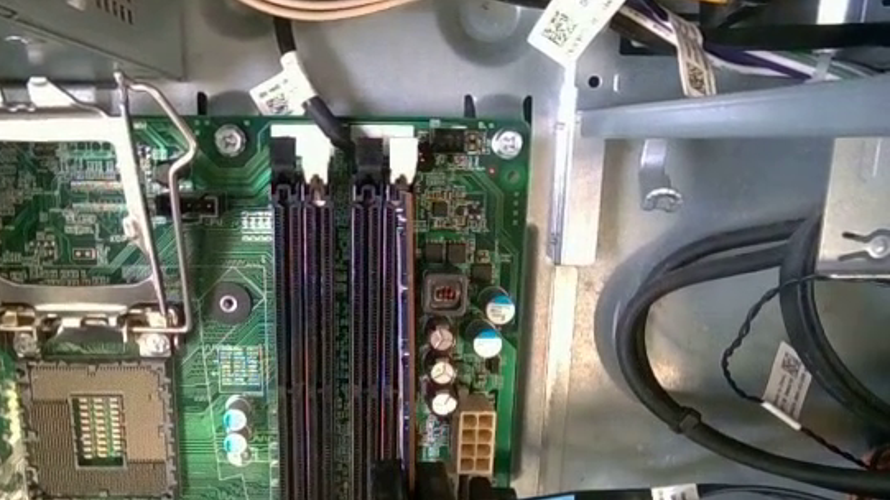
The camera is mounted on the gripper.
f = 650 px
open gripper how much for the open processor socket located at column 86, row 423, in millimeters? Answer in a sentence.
The real-world width of the open processor socket located at column 86, row 423 is close to 40 millimeters.
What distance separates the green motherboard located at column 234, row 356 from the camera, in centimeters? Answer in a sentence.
The range from the camera to the green motherboard located at column 234, row 356 is 18.1 centimeters.
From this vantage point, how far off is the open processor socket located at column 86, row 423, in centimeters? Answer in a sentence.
The open processor socket located at column 86, row 423 has a depth from the camera of 18.3 centimeters.
